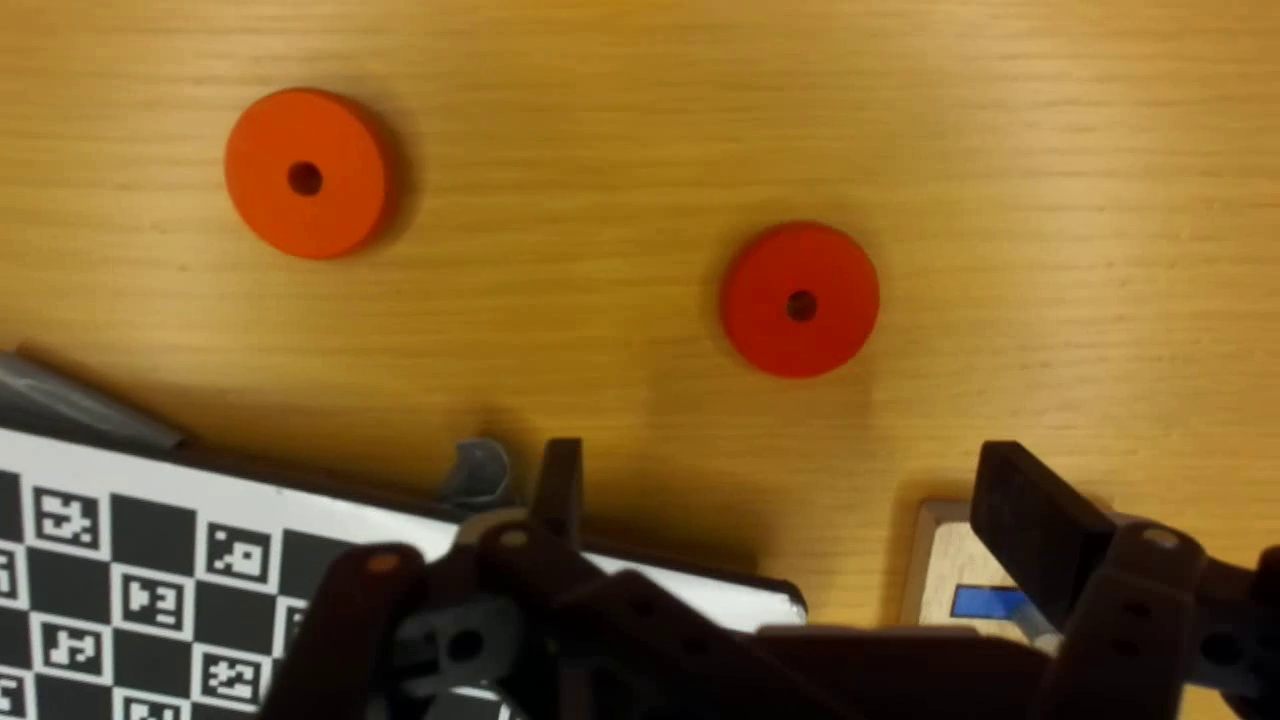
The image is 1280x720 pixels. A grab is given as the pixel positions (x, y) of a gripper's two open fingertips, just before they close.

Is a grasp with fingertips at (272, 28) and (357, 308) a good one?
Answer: Yes

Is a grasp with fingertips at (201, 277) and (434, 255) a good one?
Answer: No

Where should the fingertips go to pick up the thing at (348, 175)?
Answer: [[291, 36], [351, 299]]

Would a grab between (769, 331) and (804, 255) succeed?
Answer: No

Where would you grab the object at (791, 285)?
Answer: [[709, 381], [888, 207]]

